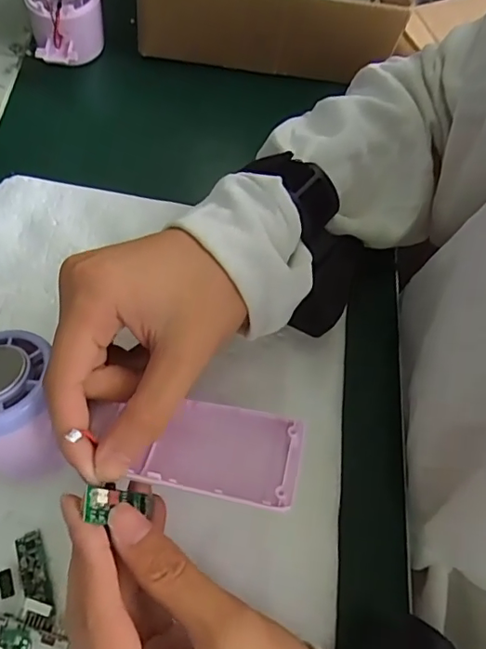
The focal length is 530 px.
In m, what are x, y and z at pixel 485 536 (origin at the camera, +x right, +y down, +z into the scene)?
(0.098, 0.086, 0.231)

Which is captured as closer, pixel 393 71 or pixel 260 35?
pixel 393 71

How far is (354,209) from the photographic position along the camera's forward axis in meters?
0.304

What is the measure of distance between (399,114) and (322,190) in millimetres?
72

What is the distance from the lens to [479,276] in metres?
0.235

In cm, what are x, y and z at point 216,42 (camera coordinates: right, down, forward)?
(-2.1, -21.7, 39.5)

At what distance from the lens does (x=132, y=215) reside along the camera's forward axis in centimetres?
34.6

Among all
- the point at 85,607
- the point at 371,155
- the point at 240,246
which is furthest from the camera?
the point at 371,155

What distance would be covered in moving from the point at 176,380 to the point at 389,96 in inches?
8.42

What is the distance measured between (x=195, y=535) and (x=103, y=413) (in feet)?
0.283

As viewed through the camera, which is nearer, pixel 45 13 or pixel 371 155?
pixel 371 155

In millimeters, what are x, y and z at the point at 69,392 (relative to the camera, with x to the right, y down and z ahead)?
(-72, 28, 214)

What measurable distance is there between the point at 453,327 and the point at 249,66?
280mm

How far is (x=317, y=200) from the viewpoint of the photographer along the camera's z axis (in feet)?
0.930

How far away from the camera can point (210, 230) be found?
243mm

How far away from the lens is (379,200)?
313 mm

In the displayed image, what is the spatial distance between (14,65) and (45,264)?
0.189 meters

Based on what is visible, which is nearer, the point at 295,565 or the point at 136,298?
the point at 136,298

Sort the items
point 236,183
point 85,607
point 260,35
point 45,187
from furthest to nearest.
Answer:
point 260,35
point 45,187
point 236,183
point 85,607

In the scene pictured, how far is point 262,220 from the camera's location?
0.254 m

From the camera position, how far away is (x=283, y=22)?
37.9cm

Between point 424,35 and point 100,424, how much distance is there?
17.42 inches

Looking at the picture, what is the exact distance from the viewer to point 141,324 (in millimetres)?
222
